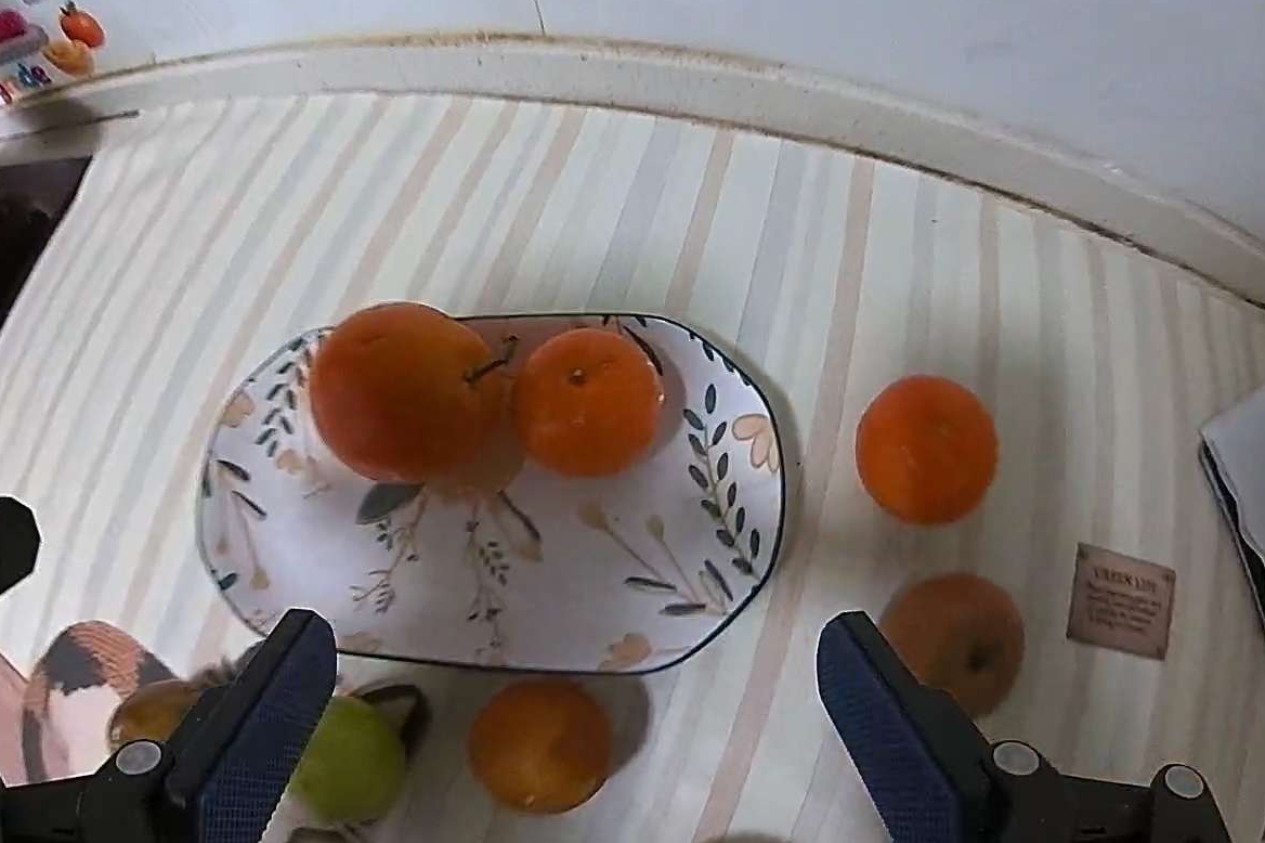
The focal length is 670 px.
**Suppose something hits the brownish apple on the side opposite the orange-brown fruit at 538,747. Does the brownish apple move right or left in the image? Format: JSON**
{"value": "left"}

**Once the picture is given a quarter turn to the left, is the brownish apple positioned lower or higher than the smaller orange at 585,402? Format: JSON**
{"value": "higher"}

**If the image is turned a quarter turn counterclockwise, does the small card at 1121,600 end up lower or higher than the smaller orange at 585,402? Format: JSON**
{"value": "higher"}

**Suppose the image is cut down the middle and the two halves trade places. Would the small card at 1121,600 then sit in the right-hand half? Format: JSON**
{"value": "no"}

